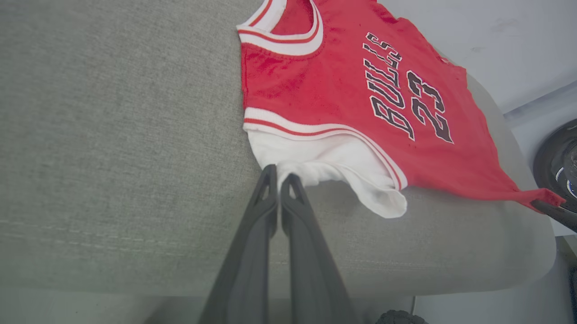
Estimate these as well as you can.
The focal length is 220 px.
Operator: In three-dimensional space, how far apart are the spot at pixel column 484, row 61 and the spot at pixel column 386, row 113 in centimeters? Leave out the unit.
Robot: 86.4
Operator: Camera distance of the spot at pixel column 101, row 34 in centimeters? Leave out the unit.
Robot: 14.1
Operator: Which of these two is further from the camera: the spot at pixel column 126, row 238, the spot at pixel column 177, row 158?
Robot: spot at pixel column 177, row 158
